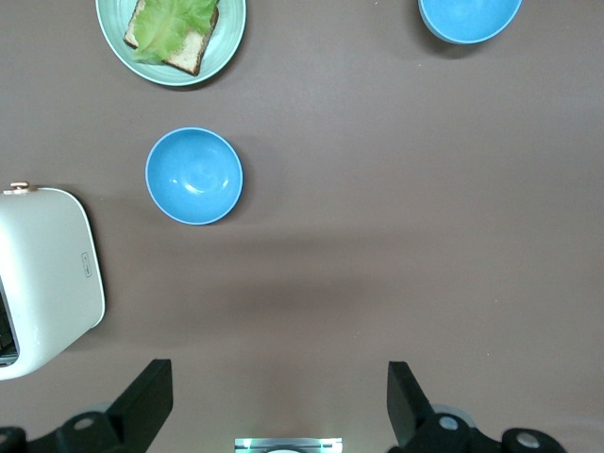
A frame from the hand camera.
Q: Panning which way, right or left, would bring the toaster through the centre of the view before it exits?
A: Left.
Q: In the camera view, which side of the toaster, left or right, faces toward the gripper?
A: Right.
